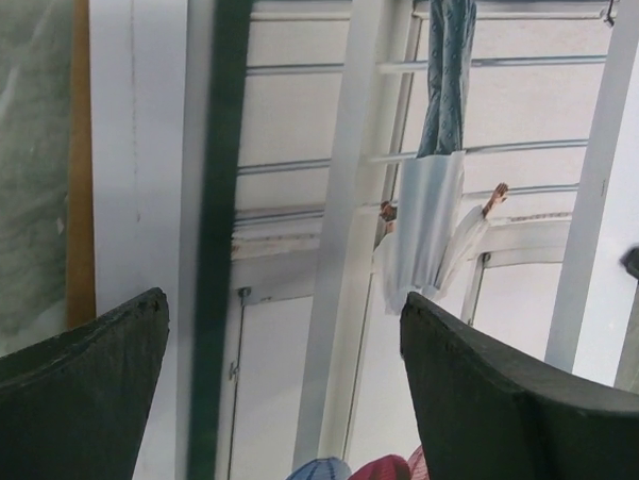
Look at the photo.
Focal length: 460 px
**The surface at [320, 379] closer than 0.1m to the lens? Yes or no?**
no

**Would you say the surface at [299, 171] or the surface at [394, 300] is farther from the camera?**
the surface at [394, 300]

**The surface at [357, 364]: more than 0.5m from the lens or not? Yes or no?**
no

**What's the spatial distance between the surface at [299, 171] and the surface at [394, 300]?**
roughly 0.083m

